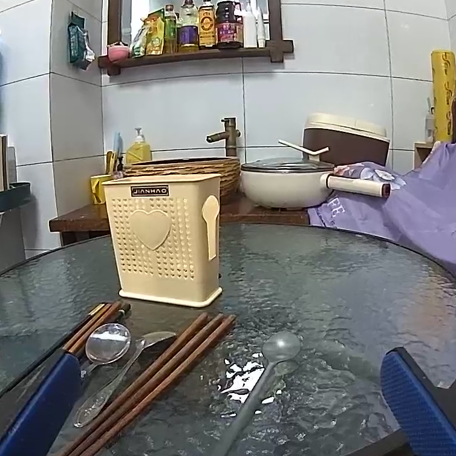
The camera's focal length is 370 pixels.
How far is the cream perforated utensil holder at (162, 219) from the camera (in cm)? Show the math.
Physical size ≈ 16.1 cm
Edges: (160, 175), (164, 302)
Size in the image = √((164 - 160)² + (302 - 175)²) = 127 px
Distance = focal length × physical size / size in the image = 370 × 16.1 / 127 = 46.9 cm
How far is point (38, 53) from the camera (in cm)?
101.8
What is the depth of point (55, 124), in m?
1.107
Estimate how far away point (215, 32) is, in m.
1.239
